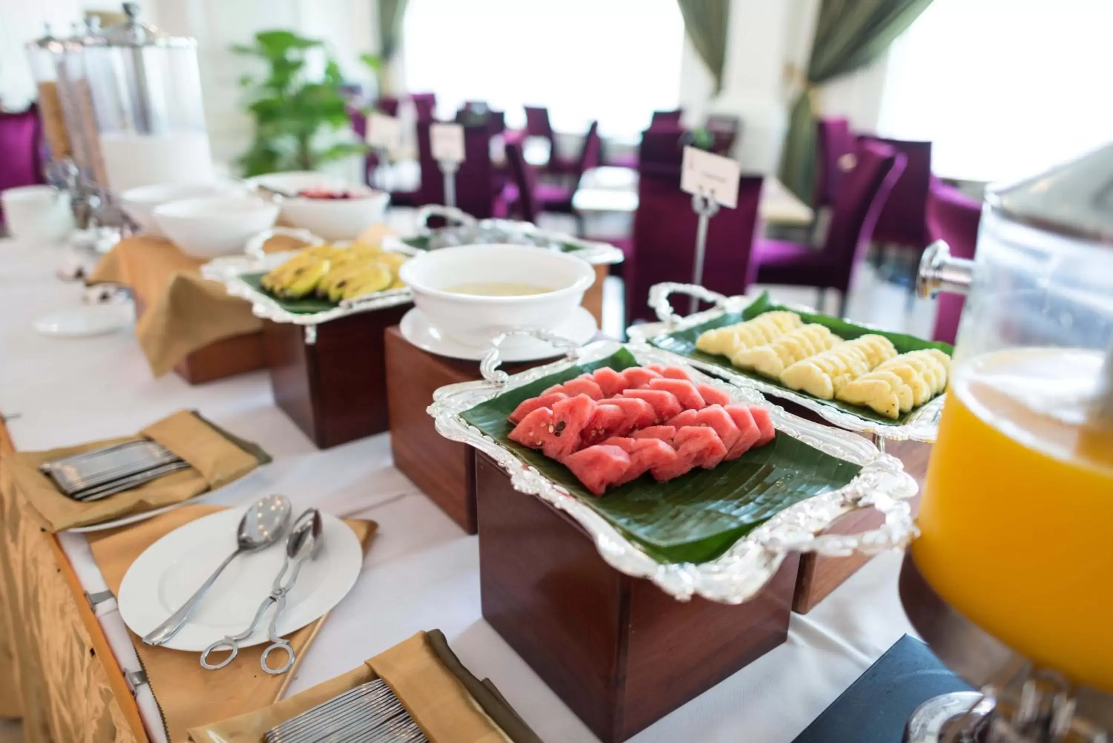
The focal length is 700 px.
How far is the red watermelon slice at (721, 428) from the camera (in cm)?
53.4
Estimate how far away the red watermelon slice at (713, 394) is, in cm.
58.2
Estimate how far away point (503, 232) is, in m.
1.08
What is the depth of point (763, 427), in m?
0.55
